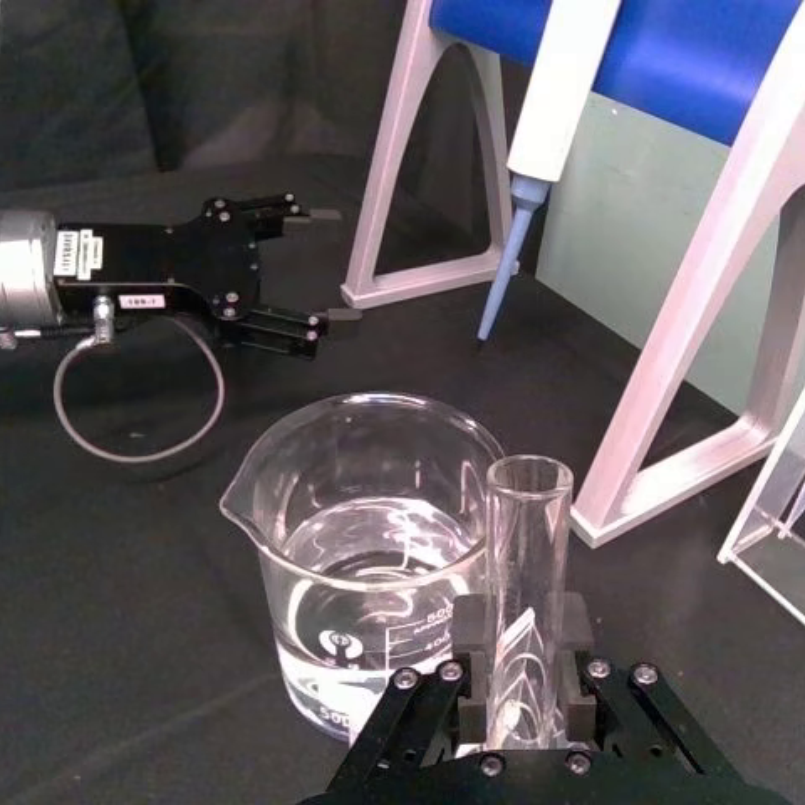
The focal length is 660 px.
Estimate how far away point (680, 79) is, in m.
0.29
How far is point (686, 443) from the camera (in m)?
0.44
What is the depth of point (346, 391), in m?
0.45
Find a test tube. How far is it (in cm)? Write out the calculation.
Pixel: (515, 552)
Edge pixels: (488, 601), (560, 603)
Span in the image = sqrt((560 - 488)^2 + (603 - 601)^2) = 72 px
Physical span ≈ 1.5 cm
Depth = focal length * physical span / span in the image = 660 * 1.5 / 72 = 13.8 cm
